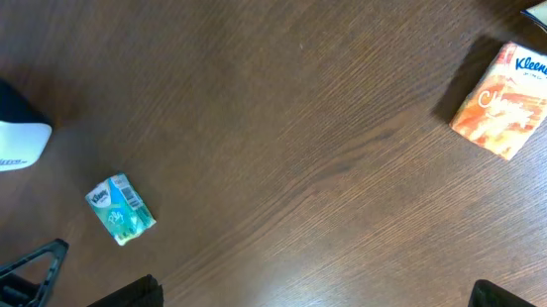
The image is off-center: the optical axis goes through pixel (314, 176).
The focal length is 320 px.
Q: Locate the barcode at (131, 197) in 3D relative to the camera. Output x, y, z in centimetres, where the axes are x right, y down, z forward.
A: (-22.5, 2.5, 39.3)
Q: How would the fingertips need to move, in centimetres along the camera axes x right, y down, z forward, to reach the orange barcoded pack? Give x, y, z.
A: (15.5, -10.3, 13.8)
